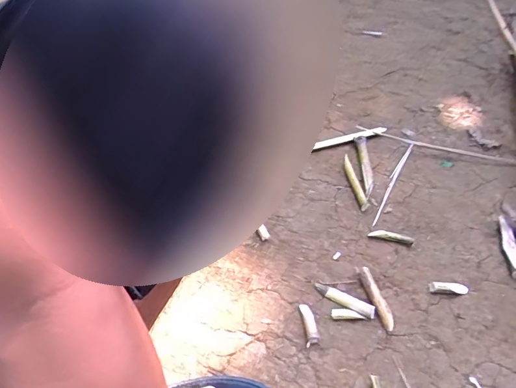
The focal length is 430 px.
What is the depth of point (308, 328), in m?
0.539
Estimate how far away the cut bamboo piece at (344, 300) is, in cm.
57.2
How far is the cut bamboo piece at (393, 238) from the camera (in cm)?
64.3
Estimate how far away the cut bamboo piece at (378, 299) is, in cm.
56.8
